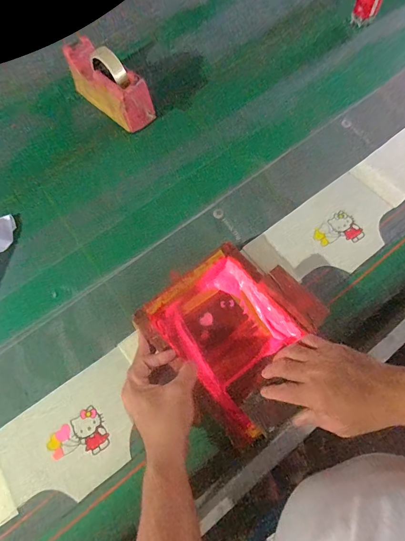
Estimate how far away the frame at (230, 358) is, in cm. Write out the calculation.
Edge pixels: (172, 278), (292, 413)
Real size ≈ 27.8 cm
Apparent size = √((292 - 172)² + (413 - 278)²) = 181 px
Focal length ≈ 340 px
Depth = focal length · real size / apparent size = 340 · 27.8 / 181 = 52.2 cm
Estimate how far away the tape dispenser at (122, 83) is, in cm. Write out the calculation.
Edge pixels: (64, 45), (152, 122)
Real size ≈ 24.2 cm
Apparent size = √((152 - 64)² + (122 - 45)²) = 117 px
Depth = focal length · real size / apparent size = 340 · 24.2 / 117 = 70.3 cm
